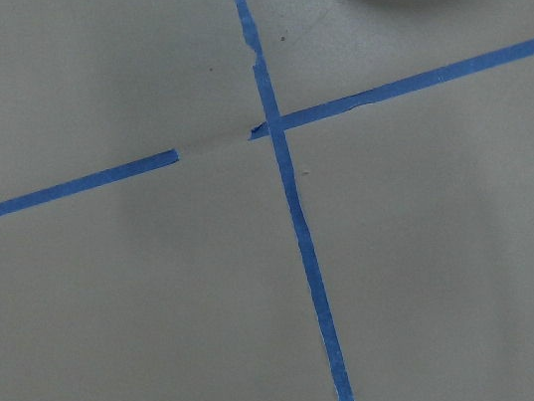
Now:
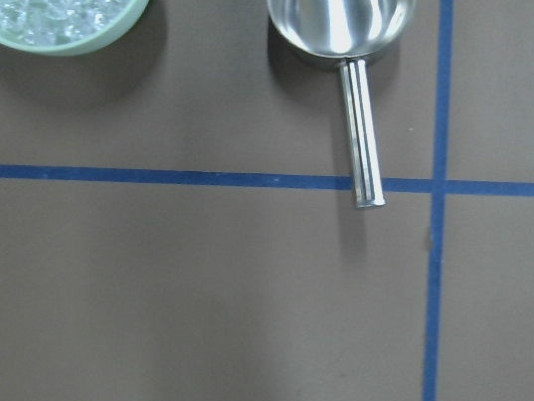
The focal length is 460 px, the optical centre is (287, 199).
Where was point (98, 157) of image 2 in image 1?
[488, 41]
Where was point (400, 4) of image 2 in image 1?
out of view
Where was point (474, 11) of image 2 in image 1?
out of view
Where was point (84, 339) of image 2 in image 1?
out of view
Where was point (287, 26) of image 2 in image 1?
out of view
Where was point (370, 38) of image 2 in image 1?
out of view
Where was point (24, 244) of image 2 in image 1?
[437, 160]
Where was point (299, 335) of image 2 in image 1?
out of view
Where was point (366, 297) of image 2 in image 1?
out of view
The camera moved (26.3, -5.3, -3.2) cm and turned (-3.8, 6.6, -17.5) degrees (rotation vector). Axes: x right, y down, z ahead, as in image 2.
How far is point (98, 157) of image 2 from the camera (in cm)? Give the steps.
Same point in image 1: (488, 41)
Lens distortion: small
Without the rotation = (488, 41) rotated by (3.8, -6.6, 17.5) degrees = (473, 74)
Parallax in x = 473 − 98 = 375 px
Pixels from centre = 473 − 287 = 186 px
Depth = (focal length × move right − pixels from centre × move ahead) ÷ parallax = (460 × 26.3 − 186 × (-3.2)) ÷ 375 = (12098 − (-595.2)) ÷ 375 = 12693.2 ÷ 375 = 33.8 cm
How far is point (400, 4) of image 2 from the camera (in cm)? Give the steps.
Same point in image 1: out of view, so can't triangulate
Depth ≈ 30.3 cm
